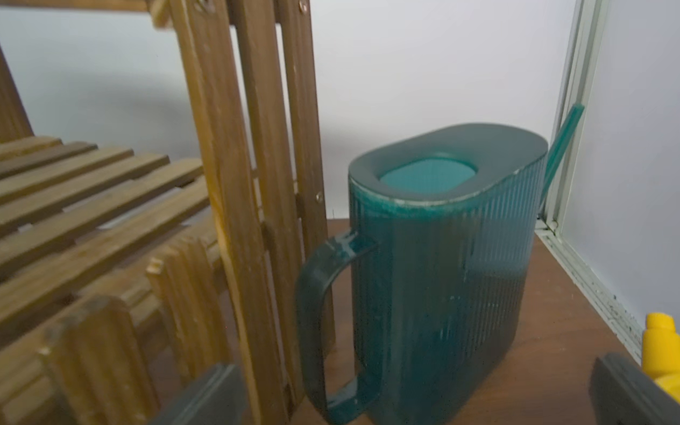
What's the length of the vector from the surface at <406, 215> to the surface at <294, 387>?
0.168 m
Can you tell how far the surface at <266, 40> is from the camera?
0.189 m
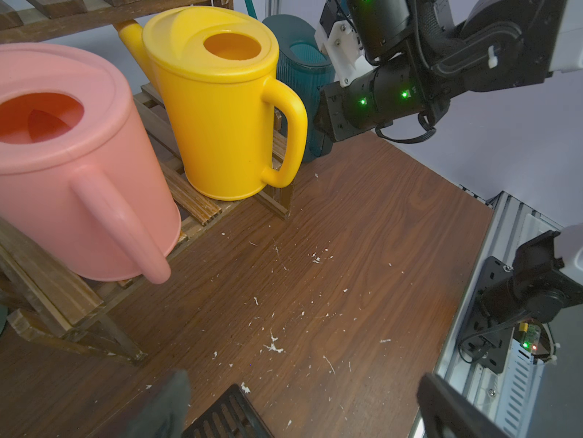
What's the length of the vector from the surface at <195, 409> to the surface at <488, 341>?
0.430 m
Can you tell how far the surface at <488, 341> is from the camera?
0.359 m
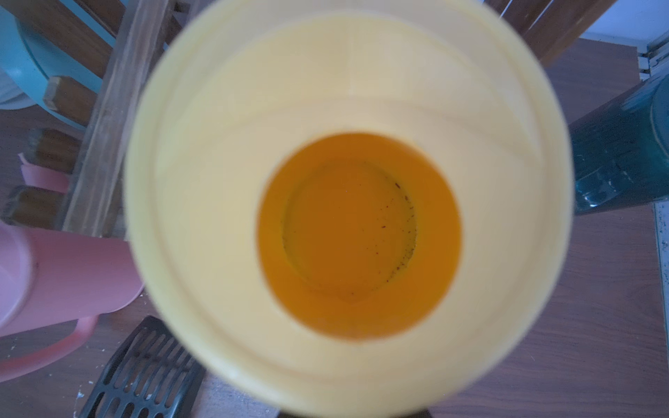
What's the length of the vector from the surface at <546, 355> to the surface at <611, 227>?
0.186 m
Can you tell how far the surface at <546, 355> is from the camera?
0.287 m
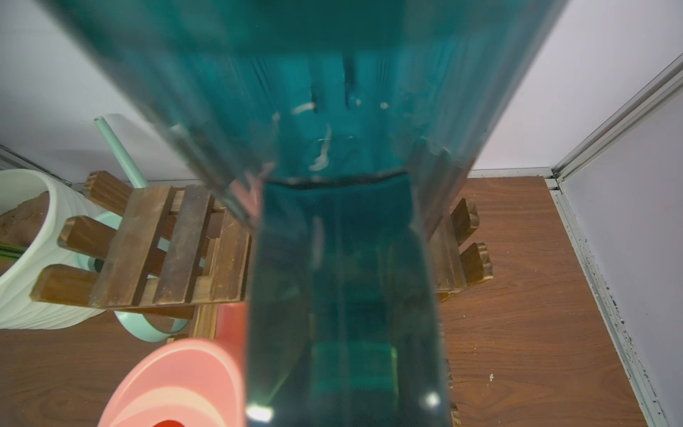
What's the length of the vector from the surface at <586, 165> to the surface at <620, 105>?
0.116 m
Can you tell how far the surface at <131, 380> is from the camera?
0.161 m
